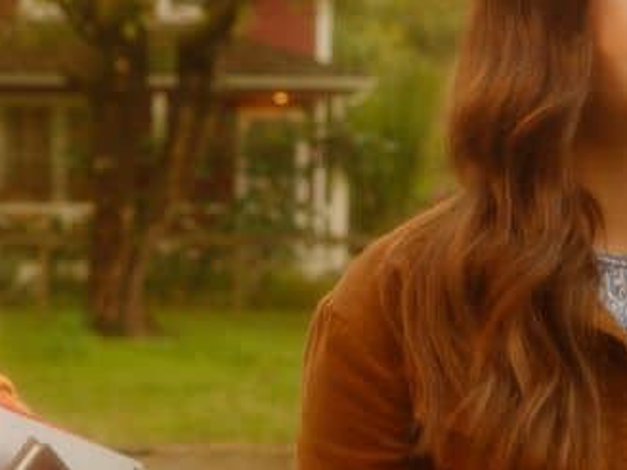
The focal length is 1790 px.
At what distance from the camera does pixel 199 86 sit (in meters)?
20.0

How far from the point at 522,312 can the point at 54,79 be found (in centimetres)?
2383

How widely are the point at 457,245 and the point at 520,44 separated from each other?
289 mm

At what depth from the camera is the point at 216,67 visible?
20008 millimetres

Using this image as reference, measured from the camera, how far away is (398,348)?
8.06 feet

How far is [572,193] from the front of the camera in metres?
2.48

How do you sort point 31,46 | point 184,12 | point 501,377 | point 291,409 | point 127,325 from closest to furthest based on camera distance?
1. point 501,377
2. point 291,409
3. point 127,325
4. point 31,46
5. point 184,12

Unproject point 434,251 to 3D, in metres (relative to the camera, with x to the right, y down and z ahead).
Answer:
(0.17, 0.02, 2.48)

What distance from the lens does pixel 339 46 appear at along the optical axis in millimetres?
44603

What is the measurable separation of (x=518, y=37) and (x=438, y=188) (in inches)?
12.4

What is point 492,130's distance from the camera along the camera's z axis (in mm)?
2485

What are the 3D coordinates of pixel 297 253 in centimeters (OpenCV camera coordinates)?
(-23, 25, 2490)

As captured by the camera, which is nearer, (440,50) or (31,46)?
(31,46)

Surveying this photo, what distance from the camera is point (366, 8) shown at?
41.3m

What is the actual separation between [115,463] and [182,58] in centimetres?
1773

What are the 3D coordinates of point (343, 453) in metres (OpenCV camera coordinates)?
(0.04, 0.30, 2.45)

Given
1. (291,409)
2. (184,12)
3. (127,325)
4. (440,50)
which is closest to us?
(291,409)

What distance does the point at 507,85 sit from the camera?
2468mm

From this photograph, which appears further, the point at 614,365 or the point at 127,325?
the point at 127,325

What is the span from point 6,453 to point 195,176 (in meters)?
23.8

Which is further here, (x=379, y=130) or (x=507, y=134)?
(x=379, y=130)

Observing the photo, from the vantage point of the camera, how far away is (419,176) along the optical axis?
27948 millimetres

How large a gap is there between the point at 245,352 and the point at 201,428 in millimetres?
5262
